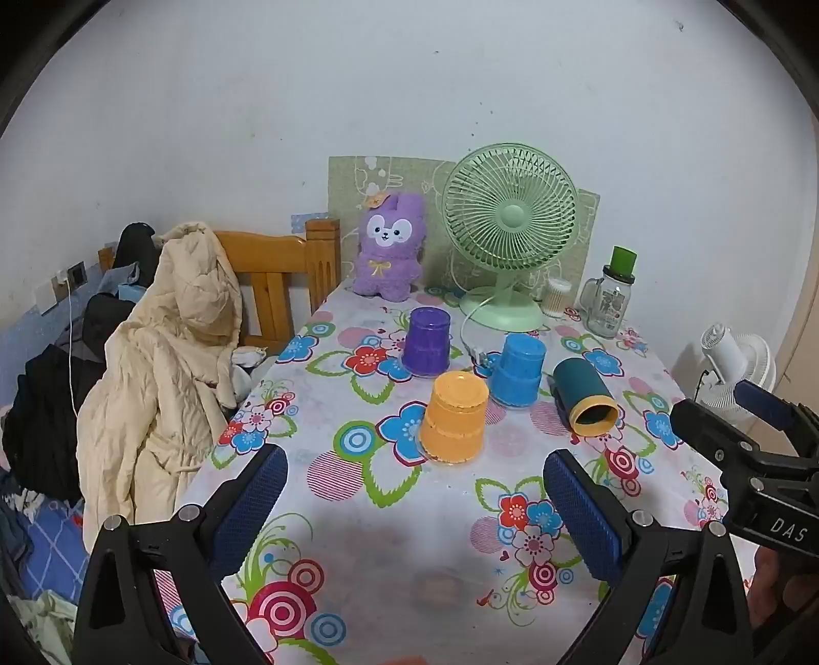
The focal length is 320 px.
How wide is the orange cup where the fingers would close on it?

5.8 cm

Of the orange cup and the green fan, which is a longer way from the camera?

the green fan

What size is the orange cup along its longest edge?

9.2 cm

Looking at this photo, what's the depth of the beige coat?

34.4 cm

